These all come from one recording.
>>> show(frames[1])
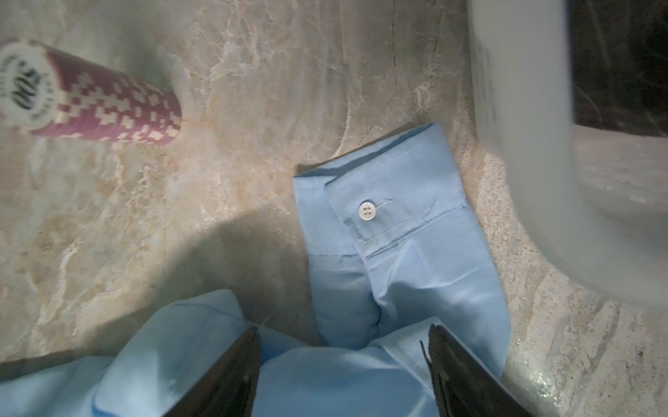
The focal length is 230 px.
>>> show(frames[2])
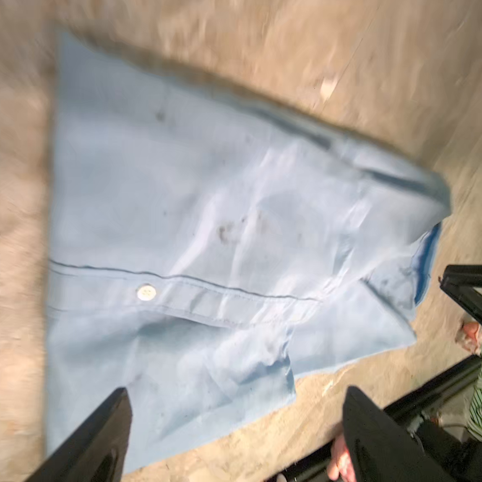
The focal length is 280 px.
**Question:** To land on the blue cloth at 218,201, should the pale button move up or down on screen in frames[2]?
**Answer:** up

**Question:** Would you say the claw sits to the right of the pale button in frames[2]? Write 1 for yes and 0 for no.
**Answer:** 1

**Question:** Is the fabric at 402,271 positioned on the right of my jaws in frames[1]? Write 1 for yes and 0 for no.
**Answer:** 1

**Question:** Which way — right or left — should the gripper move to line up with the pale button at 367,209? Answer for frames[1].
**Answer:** right

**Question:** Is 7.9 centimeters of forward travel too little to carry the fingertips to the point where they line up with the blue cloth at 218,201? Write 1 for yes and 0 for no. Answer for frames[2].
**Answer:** 1

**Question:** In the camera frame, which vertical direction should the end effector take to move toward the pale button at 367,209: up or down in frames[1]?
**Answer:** up

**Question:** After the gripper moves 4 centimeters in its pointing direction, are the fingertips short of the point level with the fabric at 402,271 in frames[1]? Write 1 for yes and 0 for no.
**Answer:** 1

